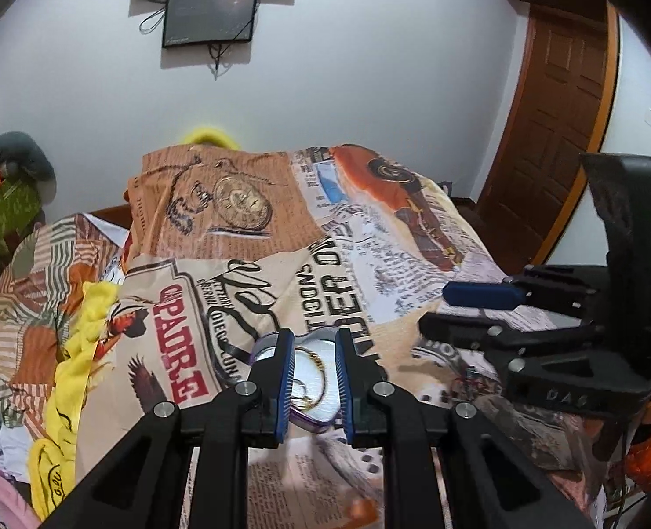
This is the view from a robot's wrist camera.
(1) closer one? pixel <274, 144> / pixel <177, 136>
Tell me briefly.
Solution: Of pixel <274, 144> and pixel <177, 136>, the shallower in depth is pixel <177, 136>.
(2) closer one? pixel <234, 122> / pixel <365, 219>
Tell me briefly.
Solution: Of pixel <234, 122> and pixel <365, 219>, the shallower in depth is pixel <365, 219>.
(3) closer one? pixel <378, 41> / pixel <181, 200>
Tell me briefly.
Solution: Of pixel <378, 41> and pixel <181, 200>, the shallower in depth is pixel <181, 200>.
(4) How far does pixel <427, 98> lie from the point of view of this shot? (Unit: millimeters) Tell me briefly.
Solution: From where the picture was taken, pixel <427, 98> is about 1380 mm away.
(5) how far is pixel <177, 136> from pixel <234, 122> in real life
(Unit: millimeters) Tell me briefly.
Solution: Measured point to point, pixel <234, 122> and pixel <177, 136> are 288 mm apart.
